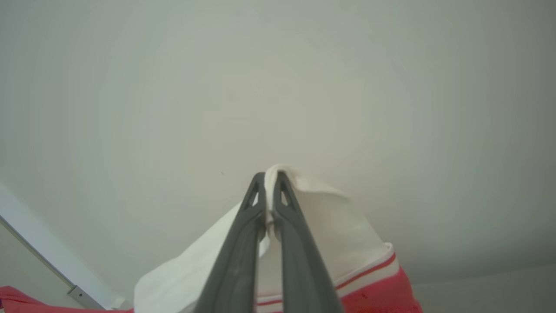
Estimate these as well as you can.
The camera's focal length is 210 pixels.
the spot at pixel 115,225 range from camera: 54.3 cm
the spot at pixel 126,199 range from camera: 49.5 cm
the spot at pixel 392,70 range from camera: 29.1 cm
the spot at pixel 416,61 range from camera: 28.1 cm
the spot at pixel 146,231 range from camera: 53.0 cm
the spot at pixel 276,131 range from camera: 35.8 cm
